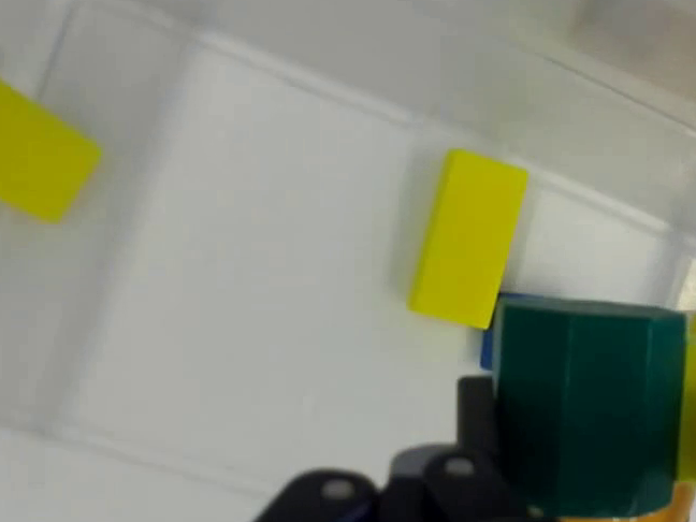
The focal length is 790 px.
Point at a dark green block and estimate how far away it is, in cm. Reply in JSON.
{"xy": [592, 406], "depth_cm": 14.9}
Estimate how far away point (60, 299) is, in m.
0.263
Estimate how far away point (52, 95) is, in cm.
25.7
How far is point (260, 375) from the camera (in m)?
0.283
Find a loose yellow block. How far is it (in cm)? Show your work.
Location: (468, 238)
Opposite edges: (446, 320), (489, 157)
Apparent size = sqrt((489 - 446)^2 + (320 - 157)^2) = 169 px
Actual size: about 6.0 cm
Depth = focal length * actual size / apparent size = 790 * 6.0 / 169 = 28.0 cm
